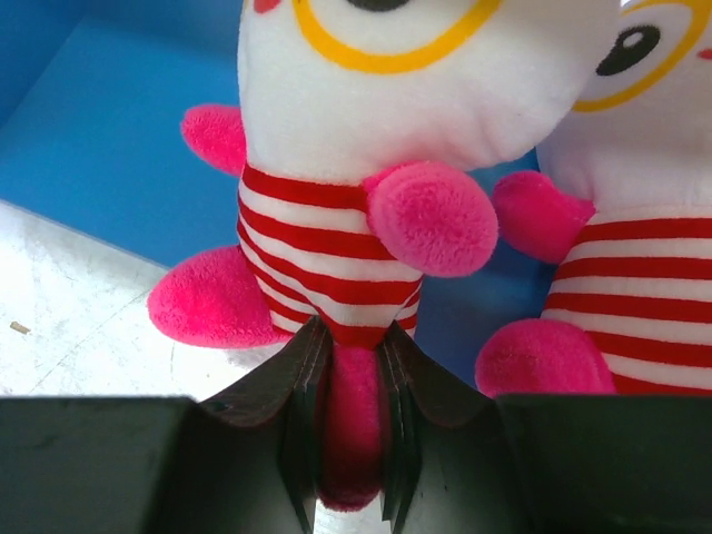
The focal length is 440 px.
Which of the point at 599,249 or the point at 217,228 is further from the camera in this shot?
the point at 217,228

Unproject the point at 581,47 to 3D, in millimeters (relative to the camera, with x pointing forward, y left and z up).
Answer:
(90, -47, 46)

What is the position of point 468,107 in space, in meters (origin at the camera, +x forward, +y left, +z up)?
(0.097, -0.026, 0.035)

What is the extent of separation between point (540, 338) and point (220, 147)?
128 millimetres

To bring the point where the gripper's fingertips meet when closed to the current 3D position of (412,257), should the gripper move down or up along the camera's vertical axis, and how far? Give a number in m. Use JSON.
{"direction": "up", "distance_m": 0.021}

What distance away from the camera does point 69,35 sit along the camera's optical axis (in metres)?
0.241

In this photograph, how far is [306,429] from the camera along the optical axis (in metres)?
0.076

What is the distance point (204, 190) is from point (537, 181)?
0.151 meters

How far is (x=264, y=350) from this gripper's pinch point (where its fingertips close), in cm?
6.9

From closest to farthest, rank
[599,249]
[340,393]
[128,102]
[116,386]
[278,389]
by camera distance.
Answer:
[278,389] < [340,393] < [599,249] < [116,386] < [128,102]

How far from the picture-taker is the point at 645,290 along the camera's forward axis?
13.5 centimetres

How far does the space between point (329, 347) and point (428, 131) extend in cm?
6.0

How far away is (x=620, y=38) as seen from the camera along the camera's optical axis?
160mm

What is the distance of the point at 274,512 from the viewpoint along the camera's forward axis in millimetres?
62

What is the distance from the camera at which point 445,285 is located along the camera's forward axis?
7.74 inches

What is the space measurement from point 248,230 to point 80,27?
19.9cm

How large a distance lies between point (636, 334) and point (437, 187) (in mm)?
88

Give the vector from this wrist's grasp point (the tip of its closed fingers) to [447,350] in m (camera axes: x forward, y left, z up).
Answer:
(0.039, -0.043, -0.018)

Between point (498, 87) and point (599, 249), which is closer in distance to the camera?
point (498, 87)

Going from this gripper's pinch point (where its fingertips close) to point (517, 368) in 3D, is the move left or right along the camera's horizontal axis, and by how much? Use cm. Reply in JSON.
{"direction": "right", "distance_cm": 5.3}

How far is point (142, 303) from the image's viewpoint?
0.691ft

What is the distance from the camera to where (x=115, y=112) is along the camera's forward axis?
227 millimetres

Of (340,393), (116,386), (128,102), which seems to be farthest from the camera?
(128,102)

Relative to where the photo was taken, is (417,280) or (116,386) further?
(116,386)

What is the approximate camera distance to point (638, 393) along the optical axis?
13.4 centimetres

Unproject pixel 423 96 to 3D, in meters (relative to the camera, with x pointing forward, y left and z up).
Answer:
(0.097, -0.015, 0.037)
